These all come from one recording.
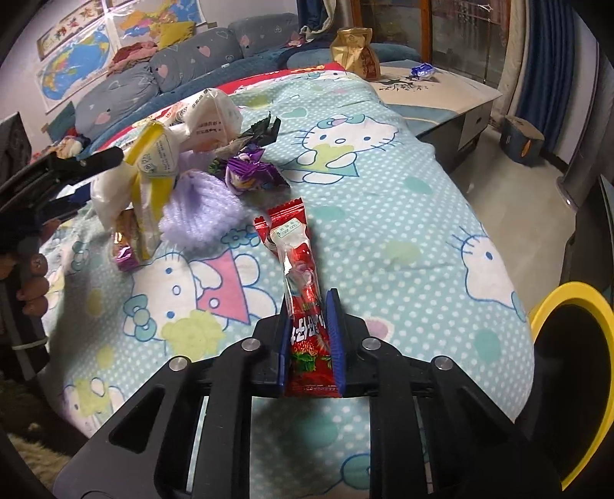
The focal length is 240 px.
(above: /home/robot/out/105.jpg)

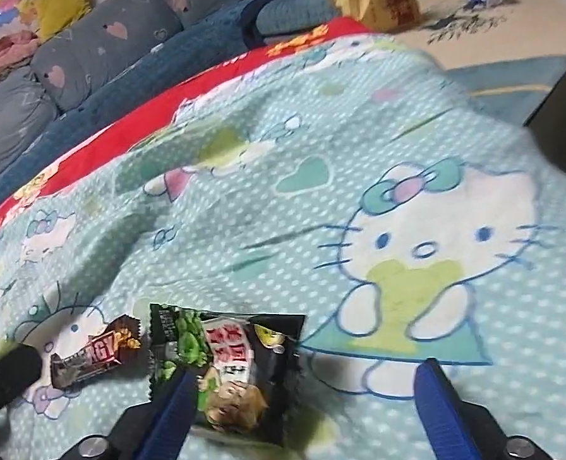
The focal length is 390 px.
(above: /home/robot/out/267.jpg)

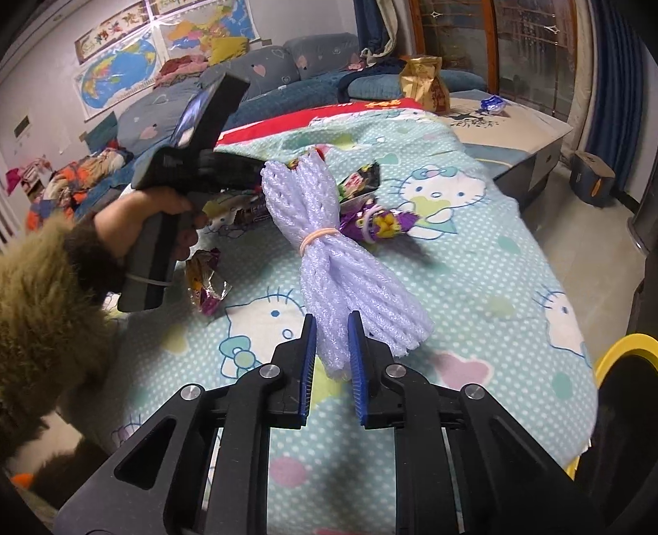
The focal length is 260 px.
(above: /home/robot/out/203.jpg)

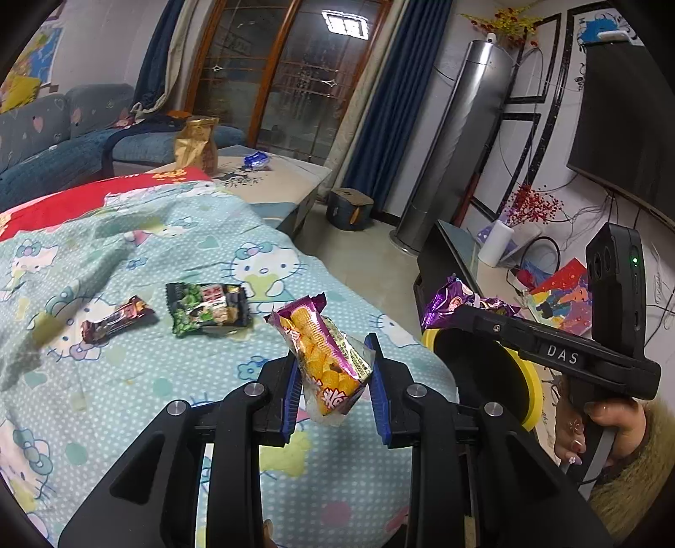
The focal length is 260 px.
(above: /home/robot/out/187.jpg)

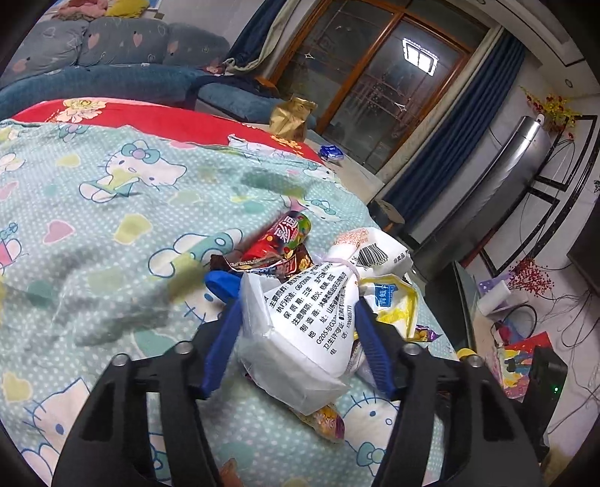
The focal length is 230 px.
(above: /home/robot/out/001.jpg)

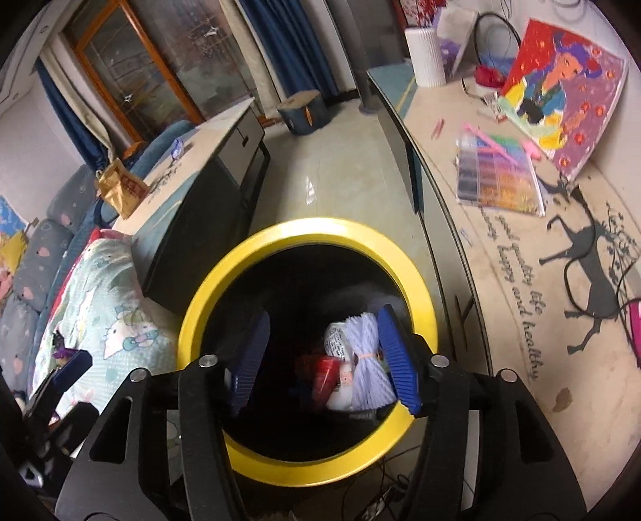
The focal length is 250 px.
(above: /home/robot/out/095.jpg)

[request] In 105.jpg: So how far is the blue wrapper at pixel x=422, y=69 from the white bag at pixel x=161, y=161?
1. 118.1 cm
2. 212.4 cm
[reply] 1
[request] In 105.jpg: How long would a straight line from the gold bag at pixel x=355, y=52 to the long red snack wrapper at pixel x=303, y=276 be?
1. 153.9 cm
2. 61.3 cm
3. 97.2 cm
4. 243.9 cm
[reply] 3
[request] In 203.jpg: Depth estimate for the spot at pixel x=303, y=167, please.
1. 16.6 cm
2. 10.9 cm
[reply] 1
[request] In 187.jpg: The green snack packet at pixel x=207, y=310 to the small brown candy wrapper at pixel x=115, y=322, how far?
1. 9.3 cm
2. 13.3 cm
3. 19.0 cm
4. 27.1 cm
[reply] 1
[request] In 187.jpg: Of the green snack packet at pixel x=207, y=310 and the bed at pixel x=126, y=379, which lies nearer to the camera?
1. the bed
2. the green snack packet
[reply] 1
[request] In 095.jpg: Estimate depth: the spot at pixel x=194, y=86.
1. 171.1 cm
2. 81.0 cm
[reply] 1
